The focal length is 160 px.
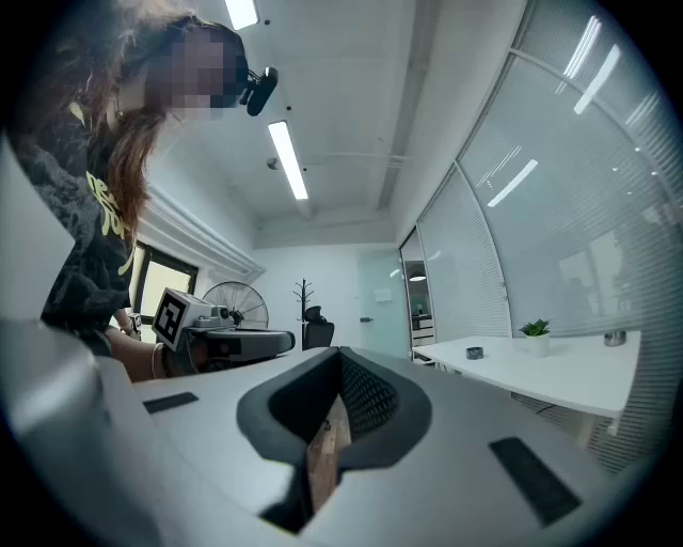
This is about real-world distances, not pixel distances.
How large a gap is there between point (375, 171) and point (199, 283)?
3526 mm

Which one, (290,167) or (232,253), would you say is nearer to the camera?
(290,167)

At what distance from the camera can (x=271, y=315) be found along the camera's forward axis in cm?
283.4

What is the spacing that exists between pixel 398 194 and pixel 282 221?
8.445 ft

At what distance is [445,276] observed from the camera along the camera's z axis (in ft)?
5.264

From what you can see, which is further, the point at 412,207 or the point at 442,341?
the point at 412,207

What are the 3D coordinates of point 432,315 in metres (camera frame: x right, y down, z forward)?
(1.143, 0.586, 1.868)

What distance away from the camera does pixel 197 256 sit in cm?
199.8

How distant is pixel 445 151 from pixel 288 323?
3351mm

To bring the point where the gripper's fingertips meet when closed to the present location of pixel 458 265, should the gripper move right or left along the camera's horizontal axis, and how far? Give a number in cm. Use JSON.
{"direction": "right", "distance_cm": 113.1}

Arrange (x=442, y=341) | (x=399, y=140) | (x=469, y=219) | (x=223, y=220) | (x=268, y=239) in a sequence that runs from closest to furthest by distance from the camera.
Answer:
1. (x=469, y=219)
2. (x=442, y=341)
3. (x=399, y=140)
4. (x=223, y=220)
5. (x=268, y=239)

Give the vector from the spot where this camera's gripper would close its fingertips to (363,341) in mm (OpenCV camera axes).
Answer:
(349, 1174, 2514)

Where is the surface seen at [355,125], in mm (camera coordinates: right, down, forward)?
(170, -1973, 1759)

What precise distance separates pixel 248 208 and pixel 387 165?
2864 mm

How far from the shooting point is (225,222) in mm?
2441

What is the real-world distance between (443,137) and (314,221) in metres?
2.818

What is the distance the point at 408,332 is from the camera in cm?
263.4

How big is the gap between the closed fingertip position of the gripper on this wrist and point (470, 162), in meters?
1.692

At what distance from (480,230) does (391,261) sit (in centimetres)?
199.4

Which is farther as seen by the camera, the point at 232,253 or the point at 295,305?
the point at 295,305

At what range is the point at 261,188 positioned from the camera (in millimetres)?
2677

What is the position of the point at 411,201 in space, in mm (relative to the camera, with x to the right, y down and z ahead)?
(1056, -1067, 2284)

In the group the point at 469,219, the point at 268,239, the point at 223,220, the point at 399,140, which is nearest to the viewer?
the point at 469,219

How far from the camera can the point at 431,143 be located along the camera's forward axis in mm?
1450

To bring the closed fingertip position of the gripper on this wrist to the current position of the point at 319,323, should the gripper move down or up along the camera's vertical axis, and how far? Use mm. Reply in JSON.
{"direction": "down", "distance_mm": 518}

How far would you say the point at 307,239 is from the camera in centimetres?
332.7

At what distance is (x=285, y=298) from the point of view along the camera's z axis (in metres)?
2.916
